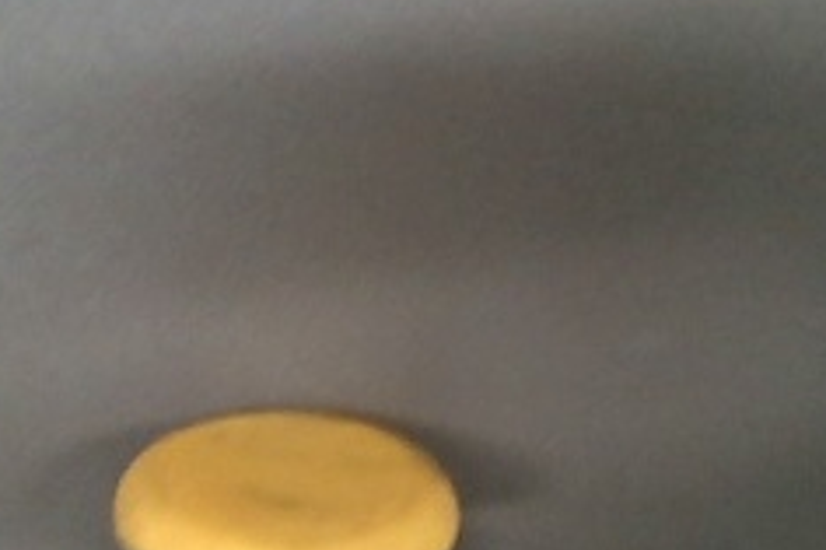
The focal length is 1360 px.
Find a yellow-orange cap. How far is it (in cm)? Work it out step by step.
Position in the image: (285, 520)
Edge pixels: (113, 520), (460, 520)
Apparent span = 460 − 113 = 347 px
Real span ≈ 3.8 cm
Distance = focal length × real span / apparent span = 1360 × 3.8 / 347 = 14.9 cm
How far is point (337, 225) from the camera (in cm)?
16.5
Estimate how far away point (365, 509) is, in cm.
14.9
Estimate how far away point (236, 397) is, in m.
0.171
